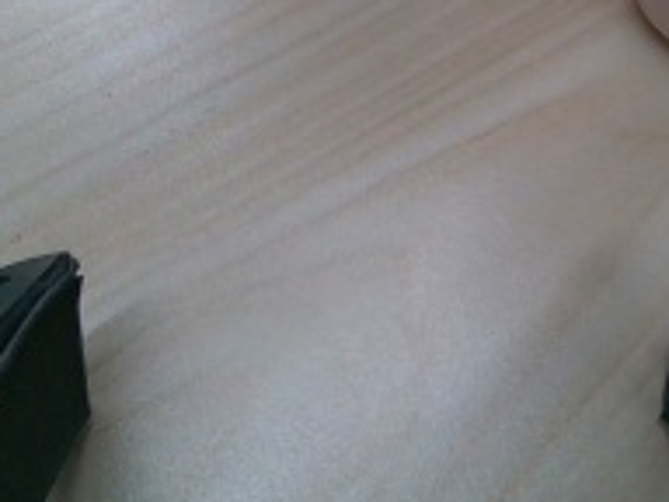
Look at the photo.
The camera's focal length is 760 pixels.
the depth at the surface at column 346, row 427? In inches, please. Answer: Maybe 4.1 in.
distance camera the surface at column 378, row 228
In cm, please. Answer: The camera is 11.9 cm from the surface at column 378, row 228.
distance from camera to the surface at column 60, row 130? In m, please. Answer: Roughly 0.124 m.
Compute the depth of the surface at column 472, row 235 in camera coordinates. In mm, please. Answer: The depth is 119 mm.
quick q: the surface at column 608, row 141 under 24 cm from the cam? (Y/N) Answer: Y
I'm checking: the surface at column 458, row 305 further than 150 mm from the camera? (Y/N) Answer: N
